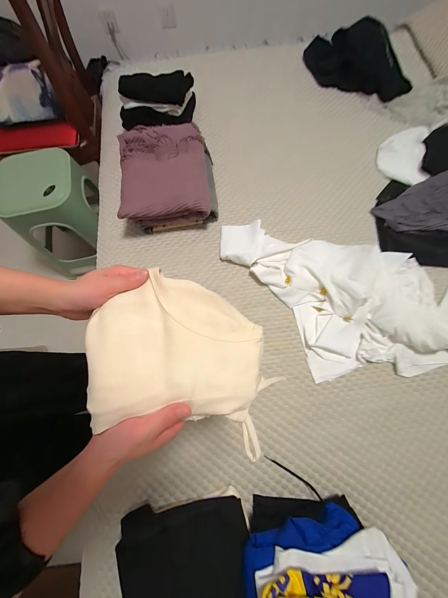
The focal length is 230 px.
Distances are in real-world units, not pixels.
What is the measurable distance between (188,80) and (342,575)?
122.1 cm

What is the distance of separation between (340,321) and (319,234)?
10.62 inches

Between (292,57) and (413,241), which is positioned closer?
(413,241)

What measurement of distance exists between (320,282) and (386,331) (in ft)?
0.642

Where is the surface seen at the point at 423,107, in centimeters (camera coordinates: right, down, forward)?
(70.7, -67.8, 80.9)

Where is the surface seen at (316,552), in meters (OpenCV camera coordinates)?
(0.150, 0.412, 0.370)

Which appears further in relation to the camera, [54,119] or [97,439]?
[54,119]

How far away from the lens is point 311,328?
59.3 cm

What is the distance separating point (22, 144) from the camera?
0.871 metres

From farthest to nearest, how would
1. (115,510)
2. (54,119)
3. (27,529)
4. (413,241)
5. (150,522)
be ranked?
1. (54,119)
2. (413,241)
3. (115,510)
4. (150,522)
5. (27,529)

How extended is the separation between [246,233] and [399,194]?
18.93 inches

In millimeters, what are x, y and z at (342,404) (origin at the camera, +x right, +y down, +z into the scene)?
(284, 252, 547)

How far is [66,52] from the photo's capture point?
84.3cm

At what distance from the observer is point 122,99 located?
703 millimetres

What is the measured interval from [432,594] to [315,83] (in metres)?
1.441

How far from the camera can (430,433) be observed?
522 millimetres

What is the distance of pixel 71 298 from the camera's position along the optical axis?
0.274 m

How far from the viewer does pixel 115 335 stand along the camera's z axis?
26.4 cm

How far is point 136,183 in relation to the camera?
617 mm

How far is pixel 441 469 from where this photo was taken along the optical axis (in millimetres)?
501

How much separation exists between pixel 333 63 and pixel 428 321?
0.973 m

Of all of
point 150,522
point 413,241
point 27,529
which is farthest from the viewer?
point 413,241

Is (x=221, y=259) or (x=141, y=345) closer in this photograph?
(x=141, y=345)
